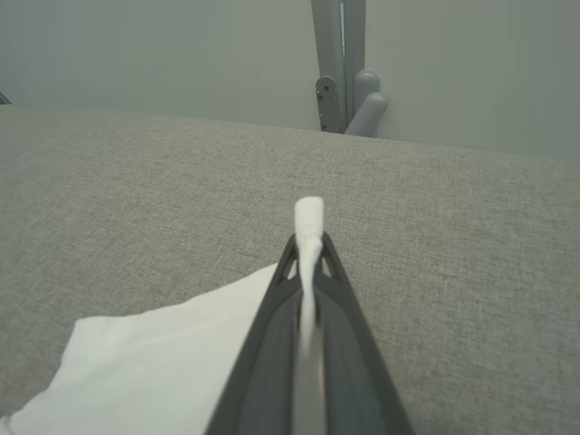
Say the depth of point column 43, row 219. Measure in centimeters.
roughly 20.7 cm
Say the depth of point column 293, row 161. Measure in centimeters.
roughly 21.6 cm
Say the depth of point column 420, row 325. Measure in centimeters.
roughly 12.8 cm
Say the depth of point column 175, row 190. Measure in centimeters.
roughly 20.8 cm
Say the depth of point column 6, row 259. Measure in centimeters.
roughly 18.7 cm
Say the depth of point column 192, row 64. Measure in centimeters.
roughly 53.2 cm
